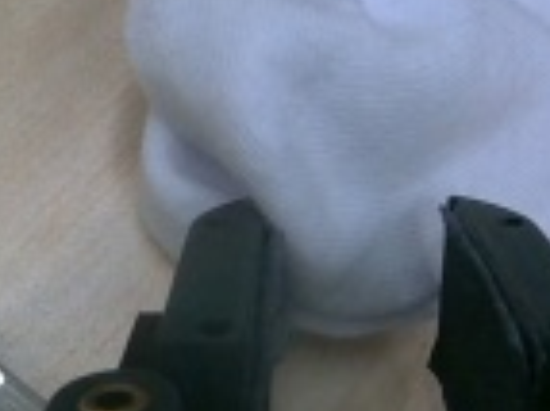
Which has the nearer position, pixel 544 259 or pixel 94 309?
pixel 544 259

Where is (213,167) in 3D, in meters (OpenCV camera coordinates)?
(-0.007, -0.004, 0.096)

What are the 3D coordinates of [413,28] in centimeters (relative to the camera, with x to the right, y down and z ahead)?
(1.6, -2.0, 9.7)

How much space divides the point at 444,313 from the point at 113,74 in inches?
2.47

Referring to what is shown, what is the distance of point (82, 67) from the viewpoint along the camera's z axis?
0.409 feet

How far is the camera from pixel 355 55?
9.2 cm

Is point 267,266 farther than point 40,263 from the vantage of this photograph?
No

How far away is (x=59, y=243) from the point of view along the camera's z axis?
0.365 feet

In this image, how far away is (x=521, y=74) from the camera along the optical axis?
0.108 m

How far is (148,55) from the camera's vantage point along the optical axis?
96mm

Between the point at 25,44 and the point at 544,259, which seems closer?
the point at 544,259

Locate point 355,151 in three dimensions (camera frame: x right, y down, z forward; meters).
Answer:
(0.009, -0.006, 0.093)

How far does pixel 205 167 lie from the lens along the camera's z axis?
96 millimetres

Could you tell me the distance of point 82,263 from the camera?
0.111 metres

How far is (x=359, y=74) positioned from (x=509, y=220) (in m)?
0.023

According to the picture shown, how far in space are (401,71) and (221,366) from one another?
0.138 ft

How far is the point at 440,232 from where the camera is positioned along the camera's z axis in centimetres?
9.9

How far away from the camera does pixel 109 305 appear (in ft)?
0.358

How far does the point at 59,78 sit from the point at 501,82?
0.063 metres
